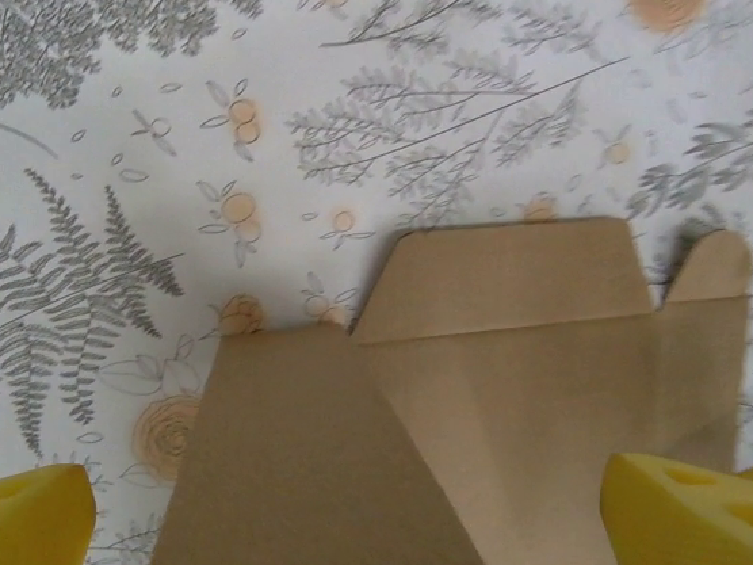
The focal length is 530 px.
How much farther forward along the gripper's axis is the cardboard seen at <520, 351> than the fingertips? Answer in mm. 140 mm
Looking at the image, is the cardboard seen at <520, 351> situated on the gripper's left or right? right
